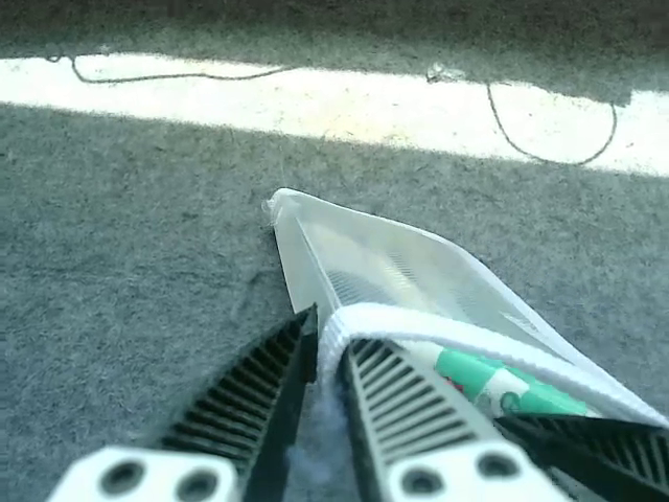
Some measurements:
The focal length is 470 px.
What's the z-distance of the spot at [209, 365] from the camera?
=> 11.4 inches
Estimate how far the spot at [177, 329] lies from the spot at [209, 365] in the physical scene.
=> 1.2 inches
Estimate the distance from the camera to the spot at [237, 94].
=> 13.7 inches
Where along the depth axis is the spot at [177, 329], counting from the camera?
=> 11.6 inches
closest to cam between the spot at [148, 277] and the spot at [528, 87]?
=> The spot at [148, 277]
